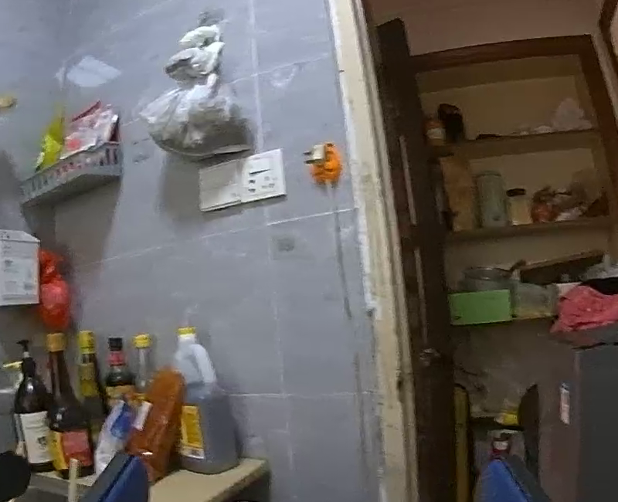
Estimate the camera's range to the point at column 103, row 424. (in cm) 75.3
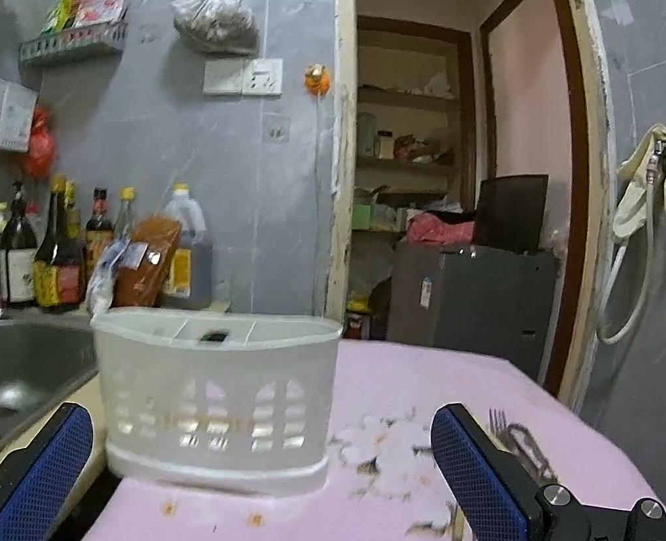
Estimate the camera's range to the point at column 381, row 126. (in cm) 216.8
